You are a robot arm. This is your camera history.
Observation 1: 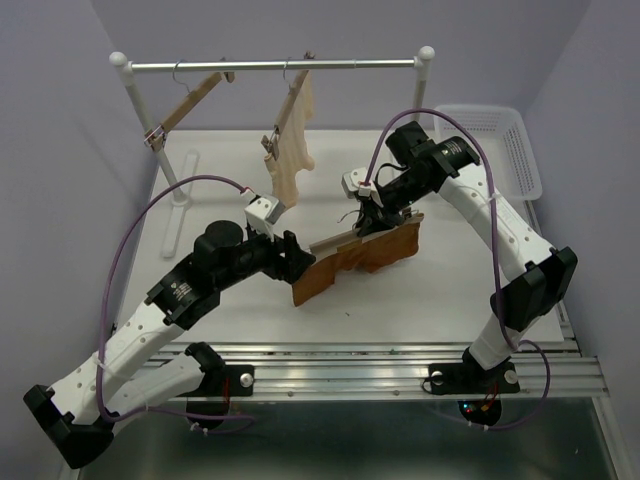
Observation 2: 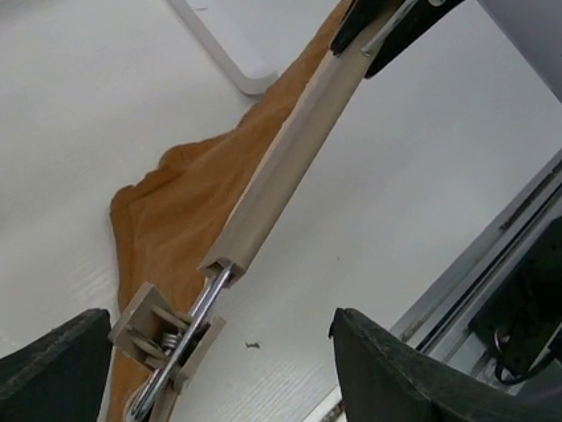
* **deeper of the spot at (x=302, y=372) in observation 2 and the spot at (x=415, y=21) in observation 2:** the spot at (x=302, y=372) in observation 2
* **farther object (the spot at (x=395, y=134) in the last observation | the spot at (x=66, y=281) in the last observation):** the spot at (x=395, y=134) in the last observation
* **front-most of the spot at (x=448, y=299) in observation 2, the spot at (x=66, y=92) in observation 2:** the spot at (x=66, y=92) in observation 2
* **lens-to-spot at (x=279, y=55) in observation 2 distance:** 529 millimeters
